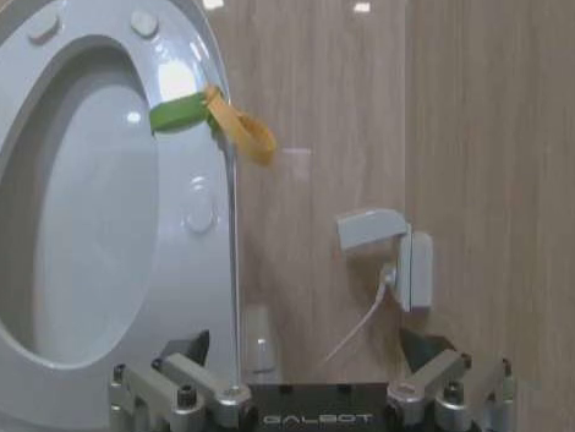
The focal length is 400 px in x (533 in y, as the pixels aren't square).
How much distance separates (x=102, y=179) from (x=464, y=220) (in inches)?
19.56

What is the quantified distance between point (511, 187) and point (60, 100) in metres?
0.566

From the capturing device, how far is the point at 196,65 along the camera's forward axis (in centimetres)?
47.4

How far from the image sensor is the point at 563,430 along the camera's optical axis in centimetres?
36.6

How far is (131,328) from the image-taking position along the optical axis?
0.427 m

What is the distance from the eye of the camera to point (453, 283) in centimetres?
58.8

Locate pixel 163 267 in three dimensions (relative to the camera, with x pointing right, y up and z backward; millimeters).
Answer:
(-135, -42, -432)

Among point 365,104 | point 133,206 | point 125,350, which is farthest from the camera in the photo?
point 365,104

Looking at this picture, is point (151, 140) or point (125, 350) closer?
point (125, 350)

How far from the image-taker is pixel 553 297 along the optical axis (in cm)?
38.3

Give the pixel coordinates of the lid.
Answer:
(55, 189)

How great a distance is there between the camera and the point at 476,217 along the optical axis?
1.734 ft

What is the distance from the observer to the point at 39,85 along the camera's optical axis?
0.493 meters

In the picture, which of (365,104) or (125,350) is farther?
(365,104)

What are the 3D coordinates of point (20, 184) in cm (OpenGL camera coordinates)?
(-33.1, 2.9, -49.0)

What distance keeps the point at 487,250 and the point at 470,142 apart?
0.390ft

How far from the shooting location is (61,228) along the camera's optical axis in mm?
507
